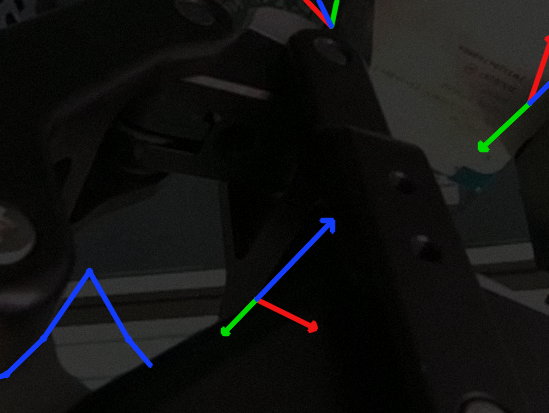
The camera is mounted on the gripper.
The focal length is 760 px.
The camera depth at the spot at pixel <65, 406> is 6.9 centimeters.
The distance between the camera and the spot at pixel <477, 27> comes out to 13.5 centimeters.
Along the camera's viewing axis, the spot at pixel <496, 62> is 13.9 centimeters out.
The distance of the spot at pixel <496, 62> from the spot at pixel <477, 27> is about 0.9 centimeters.
